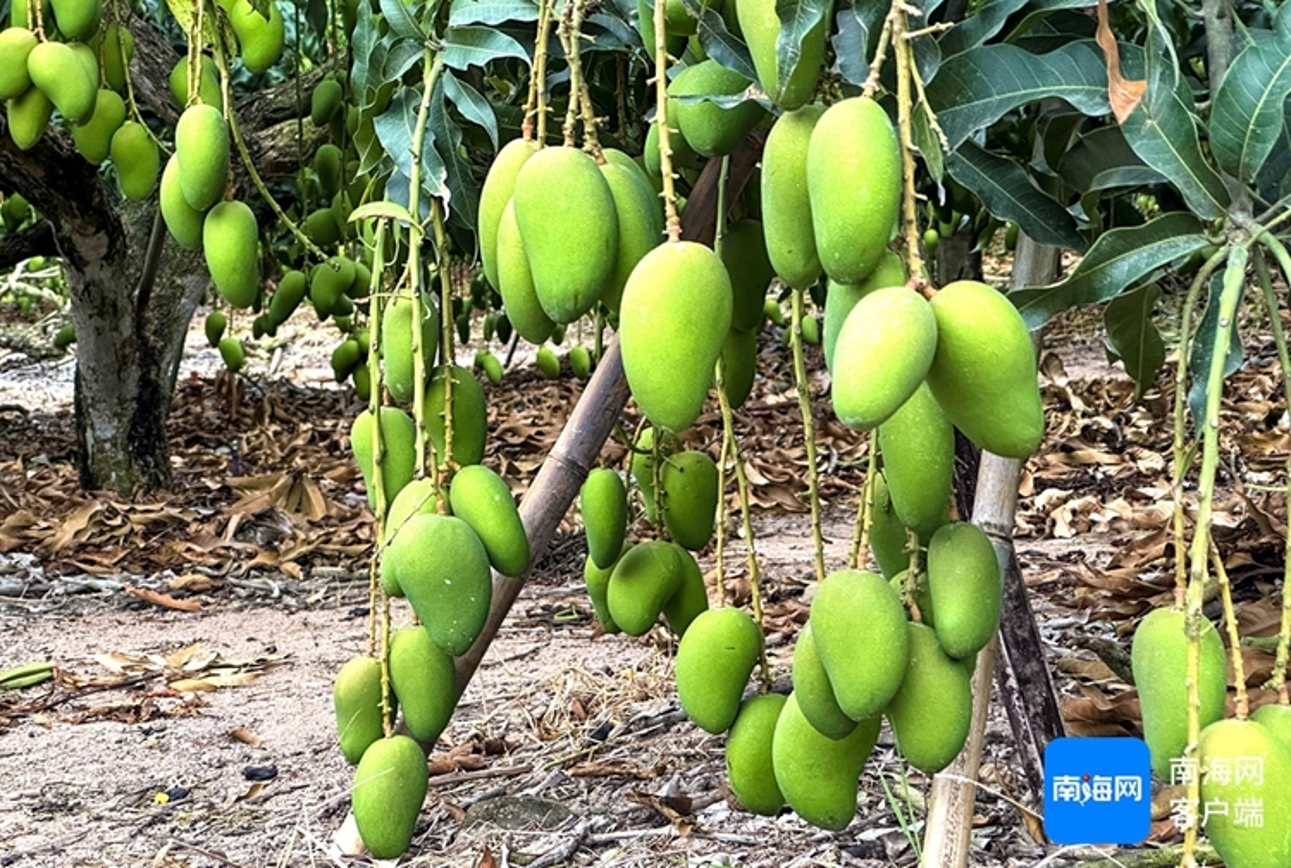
Query: Say which is more distant from the camera: the green mango seen at <673, 329> or pixel <379, 460>.
Result: pixel <379, 460>
Query: Find the distance between the fruit stalk seen at <1205, 520> and the camera. Give it in meters.
Result: 1.18
Query: How far away does the green leaf seen at <1114, 266> sit from the point where this was shot in meters?
Result: 1.43
Query: Work out how far the green leaf seen at <1114, 266> is from the fruit stalk seen at <1205, 520>. Give it in meters.
Result: 0.29
Query: Give me the depth of pixel <844, 632>. Give it in meters.
Result: 1.31
Query: Where along the depth axis is pixel <887, 693>, counting from the camera in meters?
Result: 1.31
Query: Would you say pixel <1083, 283> sits under 0.7m away from the camera?
Result: No
